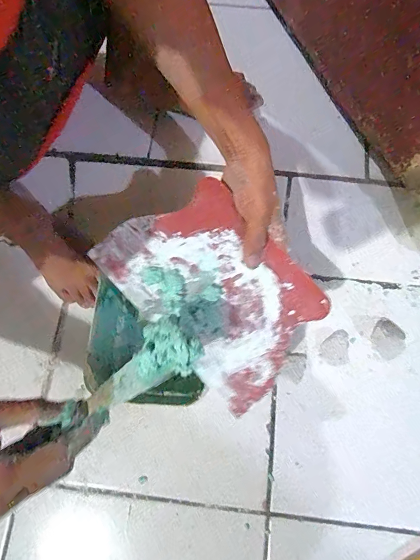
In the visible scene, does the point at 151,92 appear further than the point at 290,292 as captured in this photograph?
Yes

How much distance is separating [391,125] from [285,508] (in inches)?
18.20

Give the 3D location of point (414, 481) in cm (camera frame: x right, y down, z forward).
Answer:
(24.2, 23.9, 41.7)

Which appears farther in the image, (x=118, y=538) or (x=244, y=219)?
(x=118, y=538)

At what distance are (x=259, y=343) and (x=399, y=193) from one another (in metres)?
0.29

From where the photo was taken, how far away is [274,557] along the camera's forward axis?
0.40 meters

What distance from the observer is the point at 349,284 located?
1.583 ft

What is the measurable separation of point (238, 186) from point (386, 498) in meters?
0.40

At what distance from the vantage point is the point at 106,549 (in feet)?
1.34

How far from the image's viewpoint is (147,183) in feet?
1.62

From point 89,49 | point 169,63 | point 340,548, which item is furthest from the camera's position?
point 89,49

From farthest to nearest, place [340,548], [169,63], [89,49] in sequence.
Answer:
1. [89,49]
2. [340,548]
3. [169,63]

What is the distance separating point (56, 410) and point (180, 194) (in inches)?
12.65

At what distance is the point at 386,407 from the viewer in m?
0.44

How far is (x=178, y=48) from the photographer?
0.32 meters

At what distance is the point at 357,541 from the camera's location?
0.40 metres

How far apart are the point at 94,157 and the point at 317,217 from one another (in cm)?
32.1

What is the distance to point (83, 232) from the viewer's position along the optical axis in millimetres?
496

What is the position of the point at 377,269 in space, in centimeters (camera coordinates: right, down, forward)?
(22.9, -1.4, 48.2)

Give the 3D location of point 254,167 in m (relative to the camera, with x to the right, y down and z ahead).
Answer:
(0.043, -0.110, 0.344)

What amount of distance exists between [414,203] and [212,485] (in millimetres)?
439

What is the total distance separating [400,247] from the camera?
18.79 inches

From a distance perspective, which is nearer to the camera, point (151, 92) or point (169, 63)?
point (169, 63)
